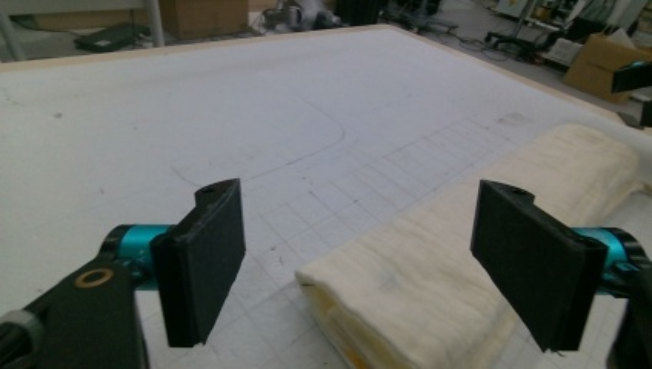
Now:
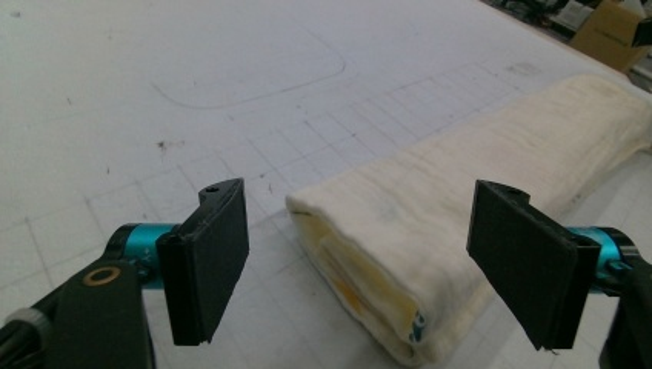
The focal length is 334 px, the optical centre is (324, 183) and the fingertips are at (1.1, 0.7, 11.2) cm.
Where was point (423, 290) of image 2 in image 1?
[422, 359]
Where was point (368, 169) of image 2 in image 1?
[368, 239]
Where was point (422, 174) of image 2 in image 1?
[418, 240]
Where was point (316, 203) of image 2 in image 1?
[321, 278]
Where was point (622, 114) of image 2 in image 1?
[608, 161]
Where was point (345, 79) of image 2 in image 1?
[345, 146]
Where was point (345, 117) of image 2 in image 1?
[346, 184]
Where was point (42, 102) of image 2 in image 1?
[78, 194]
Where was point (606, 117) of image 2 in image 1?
[593, 165]
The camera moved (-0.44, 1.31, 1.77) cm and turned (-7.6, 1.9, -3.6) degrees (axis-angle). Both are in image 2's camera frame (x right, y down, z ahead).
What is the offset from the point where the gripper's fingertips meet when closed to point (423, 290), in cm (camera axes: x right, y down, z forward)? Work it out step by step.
Same point in image 1: (422, 359)
Lens distortion: small
Without the rotation = (422, 359) rotated by (7.6, -1.9, 3.6) degrees = (396, 310)
Parallax in x = 396 - 423 = -27 px
Pixels from centre = 396 - 324 = 72 px
Depth = (focal length * move right - pixels from centre * move ahead) / parallax = (334 * (-0.44) - 72 * 1.77) / (-27) = (-146.96 - 127.44) / (-27) = -274.4 / (-27) = 10.2 cm
Right of the camera = (x - centre x) * depth / focal length = (423 - 324) * 10.2 / 334 = 3.0 cm
Down from the camera = (y - centre y) * depth / focal length = (290 - 183) * 10.2 / 334 = 3.3 cm
Offset = (right, down, depth) - fingertips = (3.0, 3.3, 10.2) - (1.1, 0.7, 11.2) = (1.9, 2.6, -1.0) cm
Would closing now pinch that exact spot? no
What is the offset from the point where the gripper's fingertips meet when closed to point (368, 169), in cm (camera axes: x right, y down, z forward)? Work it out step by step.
Same point in image 1: (368, 239)
Lens distortion: small
Without the rotation = (368, 239) rotated by (7.6, -1.9, 3.6) degrees = (354, 196)
Parallax in y = 196 - 169 = 27 px
Pixels from centre = 196 - 183 = 13 px
Depth = (focal length * move down - pixels from centre * move ahead) / parallax = (334 * 1.31 - 13 * 1.77) / 27 = (437.54 - 23.01) / 27 = 414.53 / 27 = 15.4 cm
Right of the camera = (x - centre x) * depth / focal length = (368 - 324) * 15.4 / 334 = 2.0 cm
Down from the camera = (y - centre y) * depth / focal length = (169 - 183) * 15.4 / 334 = -0.6 cm
Offset = (right, down, depth) - fingertips = (2.0, -0.6, 15.4) - (1.1, 0.7, 11.2) = (0.9, -1.3, 4.2) cm
Would closing now pinch that exact spot? no
